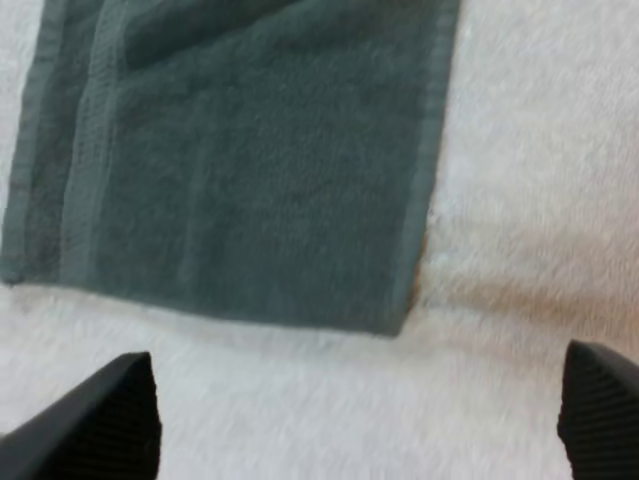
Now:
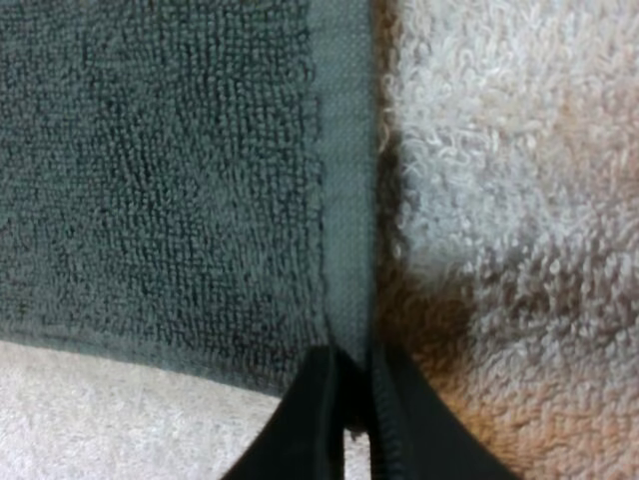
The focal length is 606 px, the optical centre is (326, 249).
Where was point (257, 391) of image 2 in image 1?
[356, 359]
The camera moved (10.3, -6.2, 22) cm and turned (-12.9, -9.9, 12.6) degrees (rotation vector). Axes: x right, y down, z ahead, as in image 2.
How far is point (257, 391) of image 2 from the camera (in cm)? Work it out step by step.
Same point in image 1: (356, 359)
Lens distortion: small
Corrected for the turn = (356, 359) rotated by (12.9, 9.9, -12.6) degrees = (470, 202)
Disparity in x = 470 − 257 = 213 px
Pixels from centre = 470 − 326 = 144 px
Depth = (focal length × move right − pixels from centre × move ahead) ÷ disparity = (606 × 10.3 − 144 × 22) ÷ 213 = (6241.8 − 3168) ÷ 213 = 3073.8 ÷ 213 = 14.4 cm
